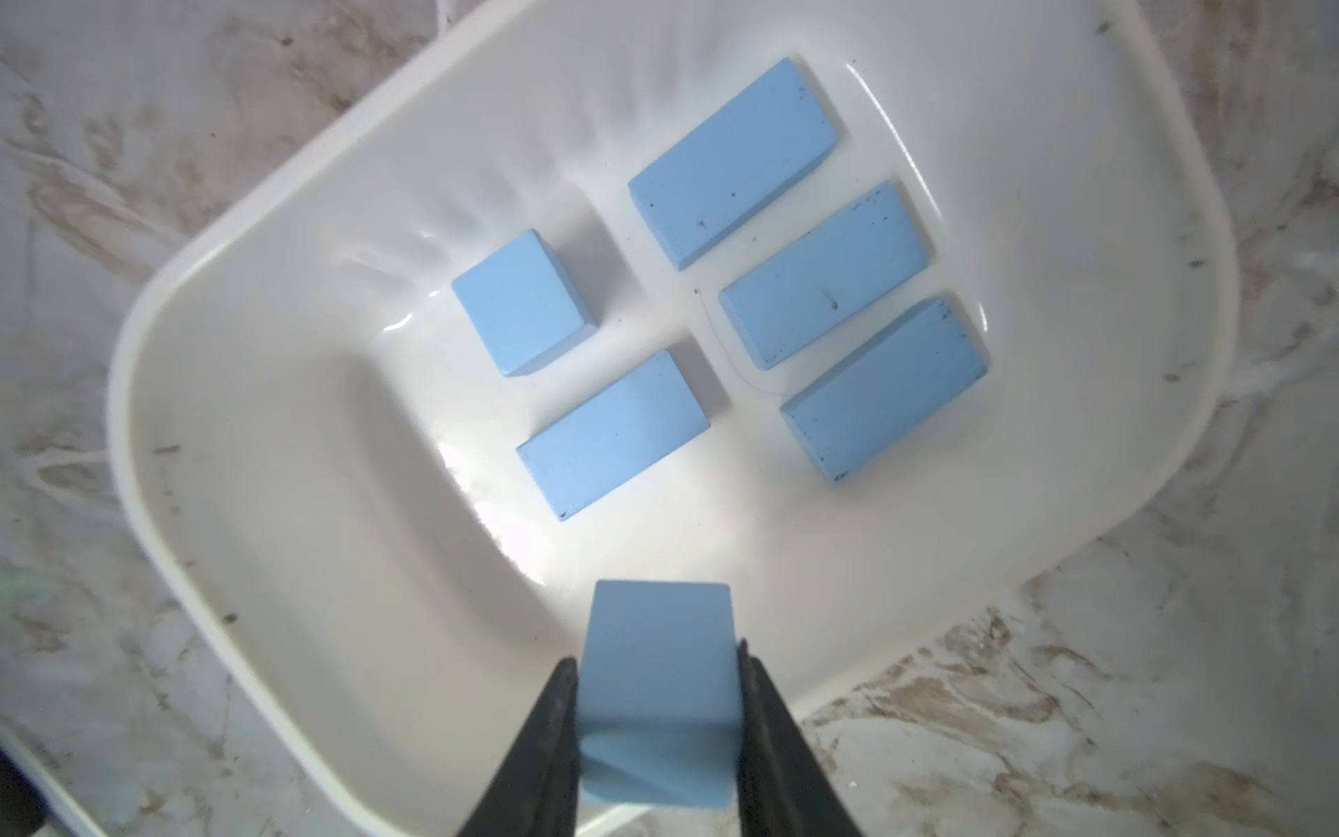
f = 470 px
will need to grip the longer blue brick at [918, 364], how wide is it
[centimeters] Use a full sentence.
The longer blue brick at [918, 364] measures 3.1 centimeters across.
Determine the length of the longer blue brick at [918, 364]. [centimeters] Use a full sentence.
The estimate for the length of the longer blue brick at [918, 364] is 6.2 centimeters.
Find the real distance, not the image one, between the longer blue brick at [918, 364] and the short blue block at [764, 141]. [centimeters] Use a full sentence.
The real-world distance between the longer blue brick at [918, 364] and the short blue block at [764, 141] is approximately 8.2 centimeters.
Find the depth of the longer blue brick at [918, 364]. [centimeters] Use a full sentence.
The camera sees the longer blue brick at [918, 364] at a depth of 15.3 centimeters.
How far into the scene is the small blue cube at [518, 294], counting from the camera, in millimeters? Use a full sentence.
Measured from the camera, the small blue cube at [518, 294] is 139 millimeters away.
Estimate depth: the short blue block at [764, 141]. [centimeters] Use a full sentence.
From the lens, the short blue block at [764, 141] is about 14.5 centimeters away.
